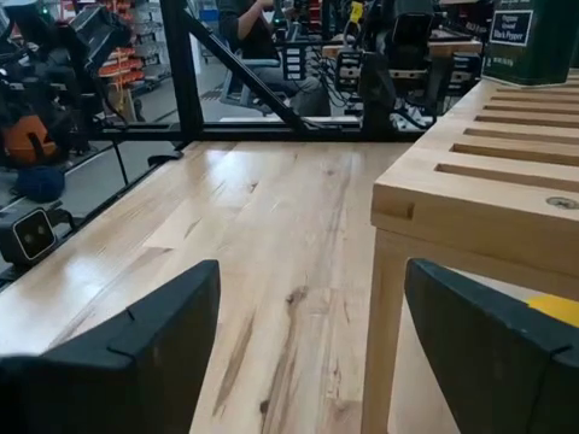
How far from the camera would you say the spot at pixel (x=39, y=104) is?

About 73.2 cm.

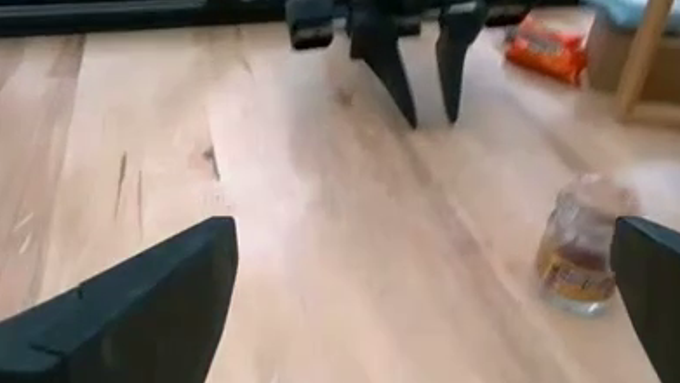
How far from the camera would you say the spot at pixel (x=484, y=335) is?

About 25.8 cm.

